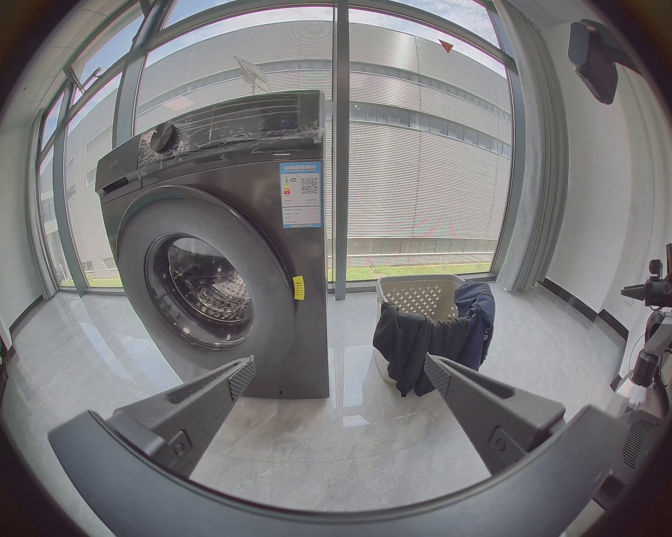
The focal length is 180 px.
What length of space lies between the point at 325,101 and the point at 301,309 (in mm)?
396

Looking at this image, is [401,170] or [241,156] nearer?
[241,156]

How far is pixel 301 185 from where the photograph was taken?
0.28 meters

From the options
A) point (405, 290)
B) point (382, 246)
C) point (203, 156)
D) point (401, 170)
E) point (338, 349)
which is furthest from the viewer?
point (382, 246)

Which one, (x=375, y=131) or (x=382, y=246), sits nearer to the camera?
(x=375, y=131)

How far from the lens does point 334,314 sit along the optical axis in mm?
1032

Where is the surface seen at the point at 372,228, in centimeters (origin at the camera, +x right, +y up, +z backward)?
(24.3, 26.1, -115.8)

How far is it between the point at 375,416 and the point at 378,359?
22.8cm

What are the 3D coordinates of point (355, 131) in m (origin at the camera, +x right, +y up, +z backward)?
(0.114, 0.790, -0.893)

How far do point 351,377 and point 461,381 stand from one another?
2.317 ft

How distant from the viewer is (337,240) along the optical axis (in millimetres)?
989

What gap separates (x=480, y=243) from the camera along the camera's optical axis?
4.271 feet

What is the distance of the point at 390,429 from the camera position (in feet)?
1.50

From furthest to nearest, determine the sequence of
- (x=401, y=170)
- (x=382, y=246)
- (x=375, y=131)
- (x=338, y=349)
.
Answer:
(x=382, y=246)
(x=401, y=170)
(x=375, y=131)
(x=338, y=349)

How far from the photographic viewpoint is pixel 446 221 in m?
1.19

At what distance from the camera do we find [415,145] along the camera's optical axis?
0.95 m

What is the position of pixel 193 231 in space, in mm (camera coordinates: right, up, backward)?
(-252, 66, -270)

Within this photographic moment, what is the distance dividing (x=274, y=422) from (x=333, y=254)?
86.5 cm

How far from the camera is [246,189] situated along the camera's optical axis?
0.27m

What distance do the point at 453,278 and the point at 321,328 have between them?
60.5 centimetres

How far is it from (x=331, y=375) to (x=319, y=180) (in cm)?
69.0

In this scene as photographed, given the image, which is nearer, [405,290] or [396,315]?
[396,315]

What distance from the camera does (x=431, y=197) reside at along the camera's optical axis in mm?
1100
